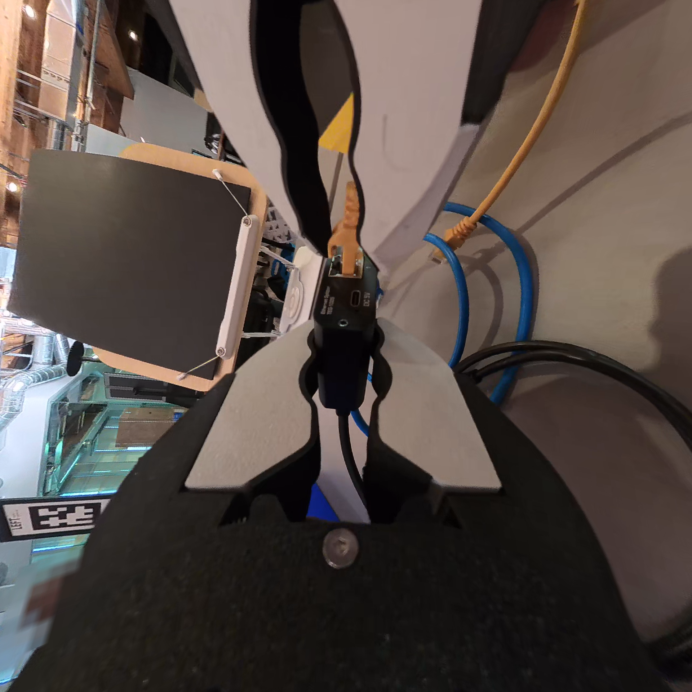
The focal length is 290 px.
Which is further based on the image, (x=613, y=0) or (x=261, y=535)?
(x=613, y=0)

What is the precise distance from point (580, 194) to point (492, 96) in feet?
0.535

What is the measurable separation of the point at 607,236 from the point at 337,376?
0.518ft

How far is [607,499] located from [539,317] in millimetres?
96

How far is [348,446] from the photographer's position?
0.156 m

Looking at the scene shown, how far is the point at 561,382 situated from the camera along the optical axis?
0.157m

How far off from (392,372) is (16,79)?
598.2 centimetres

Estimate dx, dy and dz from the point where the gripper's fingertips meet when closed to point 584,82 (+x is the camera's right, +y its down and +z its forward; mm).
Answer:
(141, -145, 27)

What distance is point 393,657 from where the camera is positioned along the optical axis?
38 millimetres

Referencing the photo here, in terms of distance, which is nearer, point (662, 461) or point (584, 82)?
point (662, 461)

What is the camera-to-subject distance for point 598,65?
16.5 cm

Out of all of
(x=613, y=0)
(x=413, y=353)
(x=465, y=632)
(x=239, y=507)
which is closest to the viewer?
(x=465, y=632)

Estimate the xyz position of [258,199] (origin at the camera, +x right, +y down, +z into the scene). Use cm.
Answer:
(-12.6, -21.0, 41.7)

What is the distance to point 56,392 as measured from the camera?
4.230 m

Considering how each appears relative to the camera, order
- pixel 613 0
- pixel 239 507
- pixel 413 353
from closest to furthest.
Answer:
pixel 239 507, pixel 413 353, pixel 613 0

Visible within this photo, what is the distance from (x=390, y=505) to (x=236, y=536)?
19.5cm

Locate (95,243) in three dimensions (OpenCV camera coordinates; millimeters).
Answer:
(-390, -160, 453)

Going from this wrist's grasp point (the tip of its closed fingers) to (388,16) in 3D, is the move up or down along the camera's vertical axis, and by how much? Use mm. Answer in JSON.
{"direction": "up", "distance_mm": 43}

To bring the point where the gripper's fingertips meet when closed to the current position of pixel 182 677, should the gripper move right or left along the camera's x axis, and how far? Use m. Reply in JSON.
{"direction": "left", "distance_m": 0.019}

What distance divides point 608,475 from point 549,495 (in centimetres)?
11.2

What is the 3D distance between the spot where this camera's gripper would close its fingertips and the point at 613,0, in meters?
0.239

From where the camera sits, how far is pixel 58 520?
0.827 metres

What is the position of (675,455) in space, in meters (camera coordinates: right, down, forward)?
(0.134, 0.044, 0.118)

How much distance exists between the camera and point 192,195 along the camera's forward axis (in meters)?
0.416

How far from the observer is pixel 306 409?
0.081 m

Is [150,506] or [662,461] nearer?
[150,506]

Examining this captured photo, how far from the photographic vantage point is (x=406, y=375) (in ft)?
0.306
